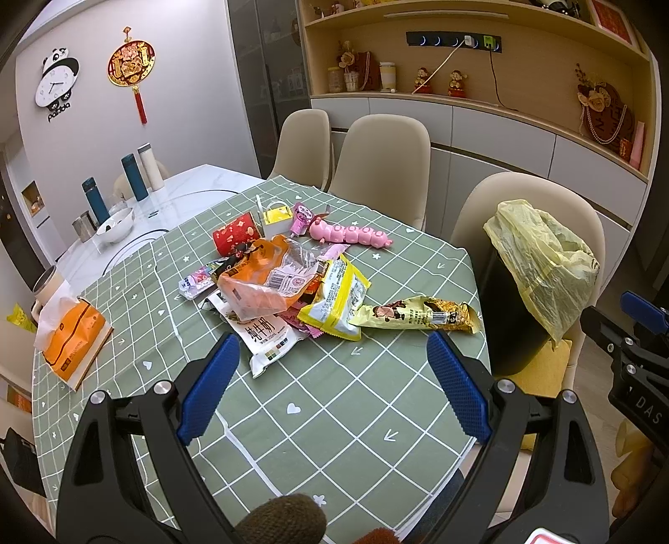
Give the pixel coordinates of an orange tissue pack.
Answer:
[71, 339]

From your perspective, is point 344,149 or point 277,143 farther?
point 277,143

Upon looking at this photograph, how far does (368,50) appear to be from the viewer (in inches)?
41.84

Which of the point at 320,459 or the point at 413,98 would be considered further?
the point at 413,98

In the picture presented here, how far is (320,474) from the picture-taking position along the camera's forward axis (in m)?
0.19

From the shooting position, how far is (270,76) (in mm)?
1341

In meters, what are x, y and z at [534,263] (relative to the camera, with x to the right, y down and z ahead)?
(0.256, -0.005, 0.252)

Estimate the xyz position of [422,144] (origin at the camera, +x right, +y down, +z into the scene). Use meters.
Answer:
(0.331, -0.448, 0.818)

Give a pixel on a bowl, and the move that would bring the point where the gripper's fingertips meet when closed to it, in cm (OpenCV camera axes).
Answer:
[113,226], offset (-72.2, -17.0, 48.1)

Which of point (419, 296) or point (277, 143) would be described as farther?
point (277, 143)

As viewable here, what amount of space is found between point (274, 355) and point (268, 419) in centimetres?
7.5

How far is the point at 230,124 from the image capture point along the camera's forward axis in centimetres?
175.3

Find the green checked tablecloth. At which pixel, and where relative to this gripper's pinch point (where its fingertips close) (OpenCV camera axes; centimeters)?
(335, 410), offset (0.4, 11.6, 11.0)

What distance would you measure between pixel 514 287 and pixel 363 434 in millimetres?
303

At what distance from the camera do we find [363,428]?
22.2 cm

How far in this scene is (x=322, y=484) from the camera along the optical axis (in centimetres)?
18.0

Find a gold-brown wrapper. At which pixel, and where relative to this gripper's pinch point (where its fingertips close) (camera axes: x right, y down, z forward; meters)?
[414, 316], offset (0.093, 0.020, 0.145)

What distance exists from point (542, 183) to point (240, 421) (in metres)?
0.65

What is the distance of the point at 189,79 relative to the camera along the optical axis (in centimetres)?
131.5

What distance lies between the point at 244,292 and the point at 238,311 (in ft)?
0.08

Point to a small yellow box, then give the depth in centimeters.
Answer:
(276, 218), 49.2 centimeters

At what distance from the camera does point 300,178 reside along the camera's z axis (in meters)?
1.42

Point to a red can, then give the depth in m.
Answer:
(234, 239), 0.433 m
